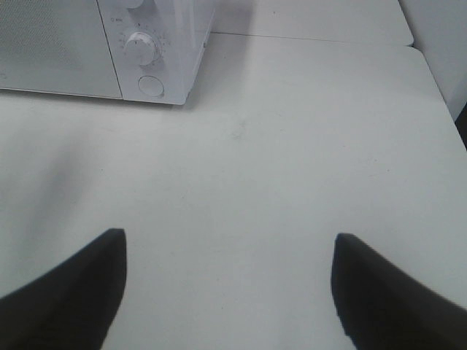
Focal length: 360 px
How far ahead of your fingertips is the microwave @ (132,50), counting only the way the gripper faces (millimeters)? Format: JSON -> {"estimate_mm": 376}
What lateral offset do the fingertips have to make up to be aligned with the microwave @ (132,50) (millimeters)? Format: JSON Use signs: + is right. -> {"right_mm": -118}
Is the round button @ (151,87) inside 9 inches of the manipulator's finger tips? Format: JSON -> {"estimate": false}
